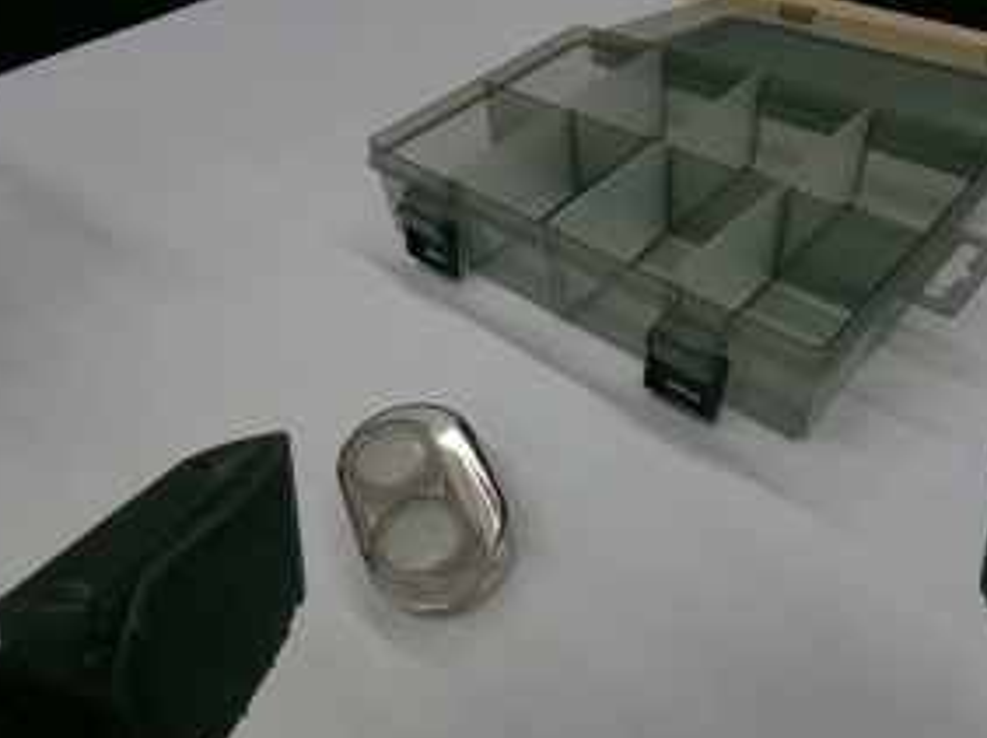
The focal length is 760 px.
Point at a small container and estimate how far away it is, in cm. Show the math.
Pixel: (421, 494)
Opposite edges: (354, 534), (497, 486)
Size in pixels = sqrt((497 - 354)^2 + (534 - 486)^2) = 151 px
True size: about 4.0 cm
Depth = focal length * true size / size in pixels = 760 * 4.0 / 151 = 20.1 cm
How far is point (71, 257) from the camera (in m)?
0.327
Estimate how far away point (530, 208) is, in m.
0.309
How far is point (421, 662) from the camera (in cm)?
19.5
